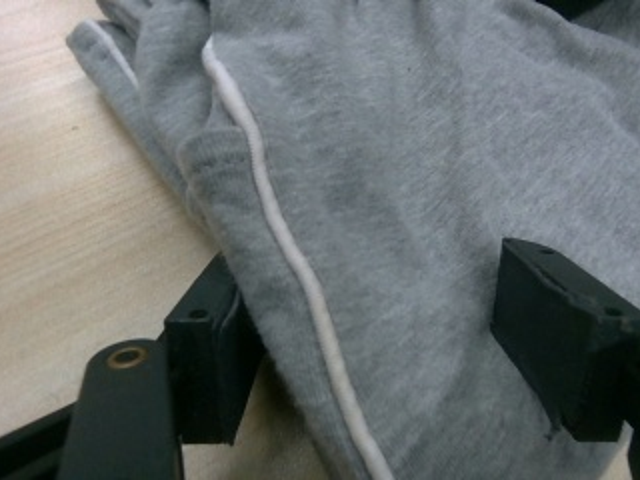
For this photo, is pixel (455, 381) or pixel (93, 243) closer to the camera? pixel (455, 381)
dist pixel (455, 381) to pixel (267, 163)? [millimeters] 58
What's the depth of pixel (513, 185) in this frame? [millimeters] 110
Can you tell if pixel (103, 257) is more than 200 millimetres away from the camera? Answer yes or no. No
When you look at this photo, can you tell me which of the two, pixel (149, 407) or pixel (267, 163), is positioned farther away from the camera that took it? pixel (267, 163)
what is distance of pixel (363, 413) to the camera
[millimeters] 78
